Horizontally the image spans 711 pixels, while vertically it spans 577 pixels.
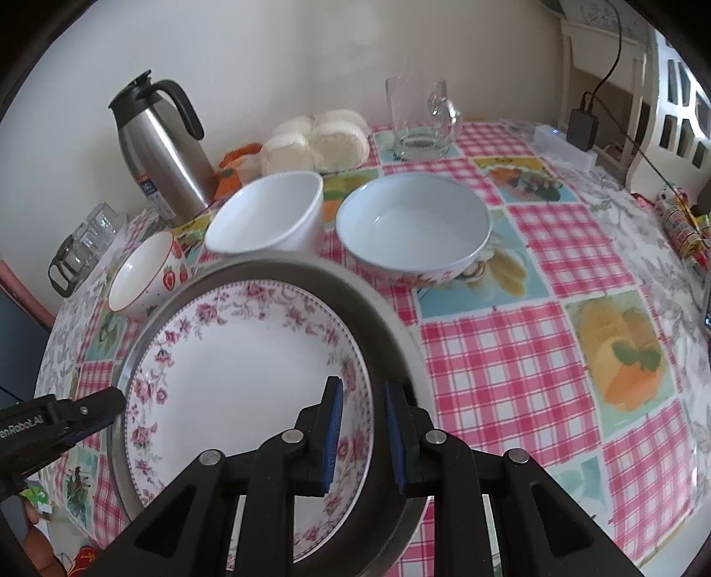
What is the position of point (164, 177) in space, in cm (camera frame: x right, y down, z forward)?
(-30.0, -20.7, 30.1)

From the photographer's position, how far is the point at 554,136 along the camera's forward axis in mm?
291

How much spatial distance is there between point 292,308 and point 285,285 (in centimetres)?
1.5

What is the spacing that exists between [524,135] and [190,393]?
584mm

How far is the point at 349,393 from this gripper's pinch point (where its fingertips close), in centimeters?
1.2

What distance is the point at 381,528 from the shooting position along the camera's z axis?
8.7 cm

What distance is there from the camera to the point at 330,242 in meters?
0.27

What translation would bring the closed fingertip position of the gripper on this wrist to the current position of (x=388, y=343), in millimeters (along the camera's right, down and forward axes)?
(12, -22, 2)

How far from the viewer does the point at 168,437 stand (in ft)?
0.47

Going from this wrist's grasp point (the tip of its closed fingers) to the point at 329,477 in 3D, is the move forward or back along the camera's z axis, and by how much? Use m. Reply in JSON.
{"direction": "back", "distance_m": 0.064}

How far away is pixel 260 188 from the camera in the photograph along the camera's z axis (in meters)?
0.25

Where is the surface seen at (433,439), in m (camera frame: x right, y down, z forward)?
(0.022, 0.038, 0.072)

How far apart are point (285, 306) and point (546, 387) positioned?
18.8 cm

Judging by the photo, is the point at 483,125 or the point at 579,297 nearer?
the point at 579,297

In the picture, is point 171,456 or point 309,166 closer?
point 171,456

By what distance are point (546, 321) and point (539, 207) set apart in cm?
15.2

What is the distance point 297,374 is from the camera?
0.16 meters

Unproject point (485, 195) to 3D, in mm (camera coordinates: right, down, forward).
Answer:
(139, -130, 263)

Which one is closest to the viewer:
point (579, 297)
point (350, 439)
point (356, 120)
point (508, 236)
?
point (350, 439)

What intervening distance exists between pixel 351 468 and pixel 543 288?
201 mm

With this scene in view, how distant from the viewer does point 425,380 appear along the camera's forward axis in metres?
0.12

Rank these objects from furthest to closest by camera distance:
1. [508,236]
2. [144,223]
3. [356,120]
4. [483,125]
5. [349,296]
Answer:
[144,223] → [483,125] → [356,120] → [508,236] → [349,296]

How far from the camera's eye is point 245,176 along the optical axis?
1.132 ft

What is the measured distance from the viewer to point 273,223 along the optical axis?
27.6cm

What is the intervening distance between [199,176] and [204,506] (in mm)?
462

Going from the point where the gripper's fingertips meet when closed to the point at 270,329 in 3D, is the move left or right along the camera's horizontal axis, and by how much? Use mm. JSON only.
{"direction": "left", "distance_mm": 61}

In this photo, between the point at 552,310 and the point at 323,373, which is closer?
the point at 323,373
